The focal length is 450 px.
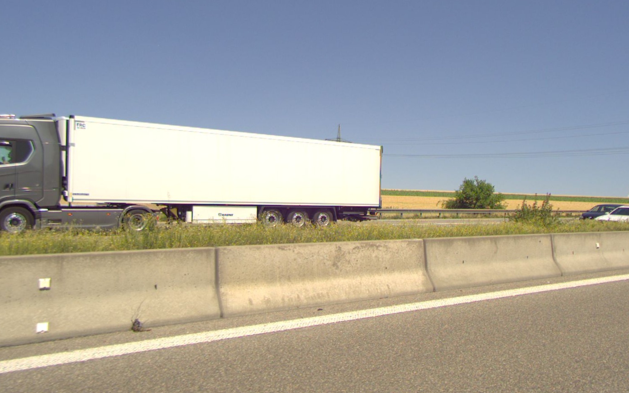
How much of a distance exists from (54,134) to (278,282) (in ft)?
41.6

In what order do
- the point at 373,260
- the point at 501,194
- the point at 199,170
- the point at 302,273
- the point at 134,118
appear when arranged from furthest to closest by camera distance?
the point at 501,194, the point at 199,170, the point at 134,118, the point at 373,260, the point at 302,273

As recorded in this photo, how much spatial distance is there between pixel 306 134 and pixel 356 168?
3155mm

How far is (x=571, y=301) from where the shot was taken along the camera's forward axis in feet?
21.0

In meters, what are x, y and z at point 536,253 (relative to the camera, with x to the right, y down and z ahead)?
(4.42, 1.09, 8.87)

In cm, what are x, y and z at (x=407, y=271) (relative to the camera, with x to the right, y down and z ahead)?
(147, 114, 703)

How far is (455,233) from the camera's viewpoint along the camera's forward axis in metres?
8.06

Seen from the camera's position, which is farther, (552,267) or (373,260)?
(552,267)

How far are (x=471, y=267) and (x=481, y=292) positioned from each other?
0.87m

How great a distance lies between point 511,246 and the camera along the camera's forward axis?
849 cm

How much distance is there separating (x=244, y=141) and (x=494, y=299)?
13.6m

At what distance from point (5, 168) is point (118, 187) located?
11.2 ft

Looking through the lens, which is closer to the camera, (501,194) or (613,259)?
(613,259)

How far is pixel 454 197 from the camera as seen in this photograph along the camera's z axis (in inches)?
1946

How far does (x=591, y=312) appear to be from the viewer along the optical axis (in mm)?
5821

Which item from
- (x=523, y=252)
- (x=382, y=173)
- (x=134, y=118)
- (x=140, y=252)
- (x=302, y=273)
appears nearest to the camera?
(x=140, y=252)

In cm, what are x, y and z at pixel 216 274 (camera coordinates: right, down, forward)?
(-121, 93, 551)

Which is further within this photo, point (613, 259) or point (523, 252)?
point (613, 259)

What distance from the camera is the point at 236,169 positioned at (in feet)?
59.9

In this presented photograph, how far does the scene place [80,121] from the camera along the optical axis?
15318 mm

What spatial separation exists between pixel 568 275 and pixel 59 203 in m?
15.2

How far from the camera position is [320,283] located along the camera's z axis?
621cm

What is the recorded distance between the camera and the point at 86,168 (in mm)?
15464
